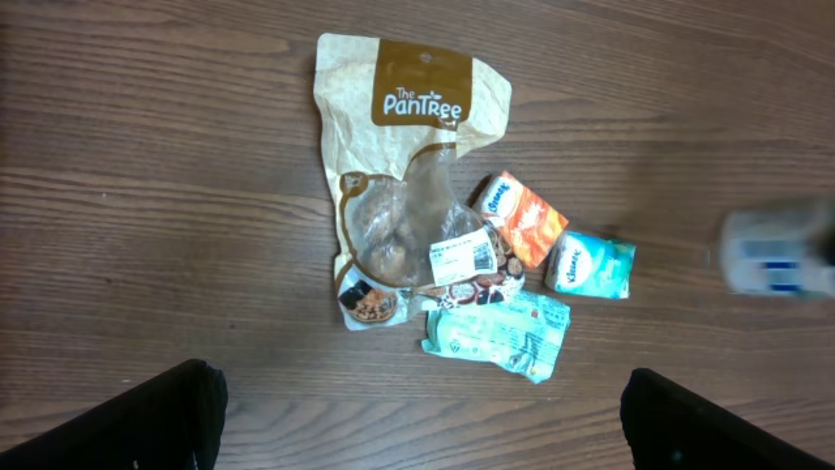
Q: If the end effector travels 40 centimeters straight along where it's pointed, does it stop short of the light-green packet at (x=505, y=333)? Answer yes or no.
A: No.
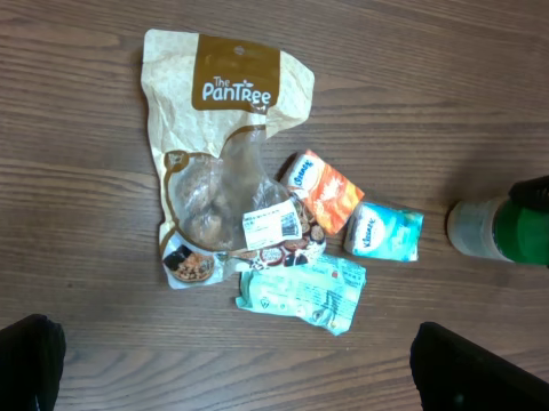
Q: If the end effector travels 30 centimeters straight along where it's pointed, does it stop short of the light-green packet at (x=309, y=291)? Answer yes or no.
A: No.
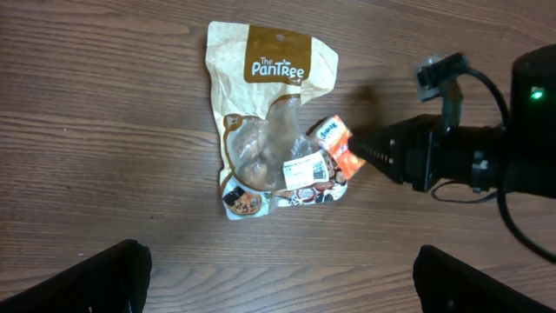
Q: If the end effector travels 30 centimeters straight along where it's pointed, does it stop short of the packet at (x=271, y=65)? Answer yes or no.
A: No.
